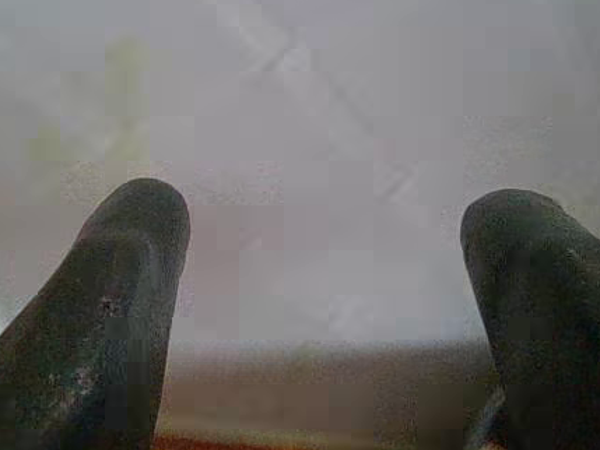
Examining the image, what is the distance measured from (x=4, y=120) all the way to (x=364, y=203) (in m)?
0.210

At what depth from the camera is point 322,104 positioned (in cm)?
28.3

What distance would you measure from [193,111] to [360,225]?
0.425 feet

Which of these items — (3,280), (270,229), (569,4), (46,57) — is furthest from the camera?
(3,280)

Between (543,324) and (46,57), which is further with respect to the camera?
(46,57)

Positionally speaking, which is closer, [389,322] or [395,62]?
[395,62]

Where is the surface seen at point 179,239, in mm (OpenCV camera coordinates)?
(-21, 2, 97)

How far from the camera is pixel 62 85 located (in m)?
0.285

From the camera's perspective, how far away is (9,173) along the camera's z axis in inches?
13.42

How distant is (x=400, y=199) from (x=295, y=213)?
0.064 meters

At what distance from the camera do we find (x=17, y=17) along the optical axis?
0.833 ft

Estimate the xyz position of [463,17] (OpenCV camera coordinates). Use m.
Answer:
(0.071, -0.090, 0.242)

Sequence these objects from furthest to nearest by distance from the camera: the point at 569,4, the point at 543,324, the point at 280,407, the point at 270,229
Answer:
the point at 280,407, the point at 270,229, the point at 569,4, the point at 543,324

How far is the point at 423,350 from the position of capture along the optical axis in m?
0.483

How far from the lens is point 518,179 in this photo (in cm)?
32.1

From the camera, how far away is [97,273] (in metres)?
0.070

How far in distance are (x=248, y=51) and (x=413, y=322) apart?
269mm

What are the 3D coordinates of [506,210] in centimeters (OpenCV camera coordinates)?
(3.4, -0.2, 9.3)

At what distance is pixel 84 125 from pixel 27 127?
1.37 inches

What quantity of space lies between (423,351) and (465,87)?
0.273 m

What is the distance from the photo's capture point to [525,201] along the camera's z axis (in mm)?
92

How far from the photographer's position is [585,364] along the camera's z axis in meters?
0.066
